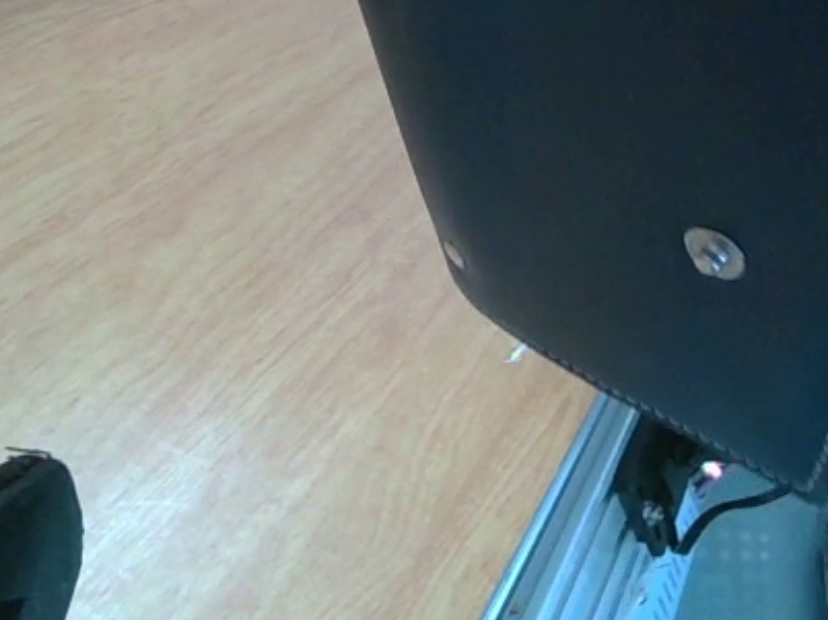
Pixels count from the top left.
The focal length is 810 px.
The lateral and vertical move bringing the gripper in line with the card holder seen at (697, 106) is 3cm to the right and 4cm up.
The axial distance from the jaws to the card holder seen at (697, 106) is 2cm.
